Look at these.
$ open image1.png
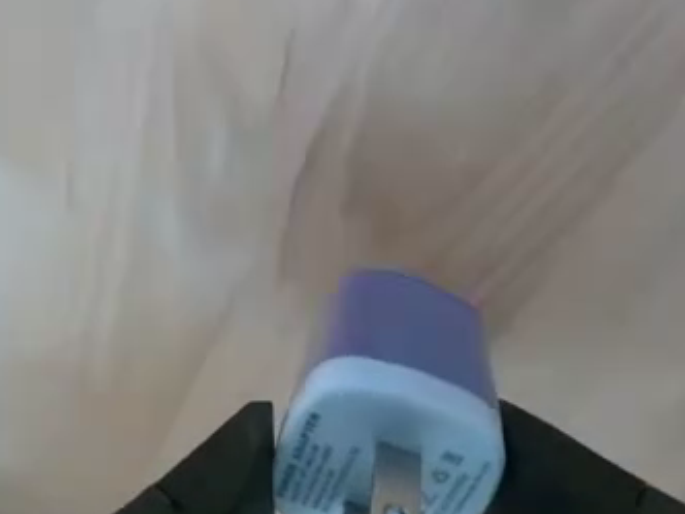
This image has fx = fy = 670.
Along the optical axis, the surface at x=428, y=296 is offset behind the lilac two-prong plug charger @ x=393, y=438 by 2.4 cm.
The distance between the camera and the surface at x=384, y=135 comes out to 11.7 cm.
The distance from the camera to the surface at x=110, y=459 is 16.7 cm.
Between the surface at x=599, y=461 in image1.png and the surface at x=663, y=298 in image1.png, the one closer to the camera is the surface at x=599, y=461 in image1.png.
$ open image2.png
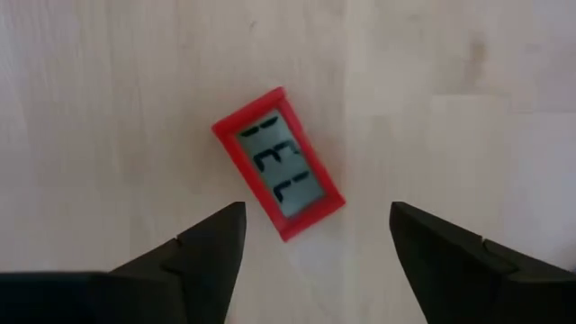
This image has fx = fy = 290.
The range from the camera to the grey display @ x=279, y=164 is 13.5 cm.
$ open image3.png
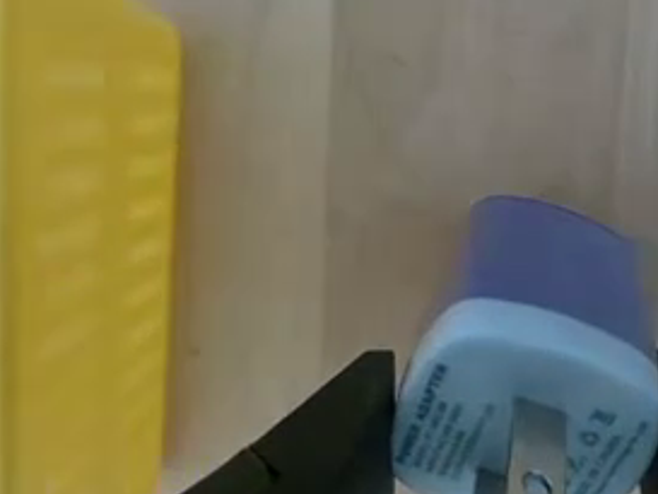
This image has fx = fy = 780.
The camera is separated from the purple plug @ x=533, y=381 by 8.9 cm.
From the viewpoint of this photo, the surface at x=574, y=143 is 11.6 cm away.
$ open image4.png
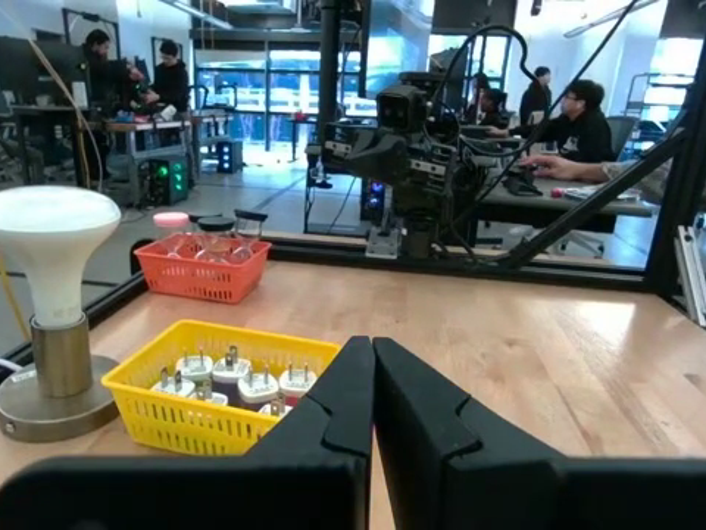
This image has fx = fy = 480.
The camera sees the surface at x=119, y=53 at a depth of 421.5 cm.
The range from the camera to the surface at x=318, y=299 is 63.4 cm.
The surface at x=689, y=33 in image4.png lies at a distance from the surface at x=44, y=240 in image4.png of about 471.8 cm.
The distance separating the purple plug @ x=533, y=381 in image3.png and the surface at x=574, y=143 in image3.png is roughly 4.4 cm.
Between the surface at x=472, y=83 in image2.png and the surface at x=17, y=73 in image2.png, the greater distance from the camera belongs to the surface at x=472, y=83 in image2.png.
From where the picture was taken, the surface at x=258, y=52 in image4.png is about 426.4 cm away.
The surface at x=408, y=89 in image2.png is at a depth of 15.2 cm.
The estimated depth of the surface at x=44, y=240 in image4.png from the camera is 30.2 cm.
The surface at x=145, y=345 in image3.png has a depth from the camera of 13.0 cm.
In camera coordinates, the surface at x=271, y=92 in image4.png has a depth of 426.9 cm.
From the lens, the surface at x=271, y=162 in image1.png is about 12.4 cm away.
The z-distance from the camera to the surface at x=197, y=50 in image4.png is 433.0 cm.
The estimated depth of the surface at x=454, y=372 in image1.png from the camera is 9.6 cm.
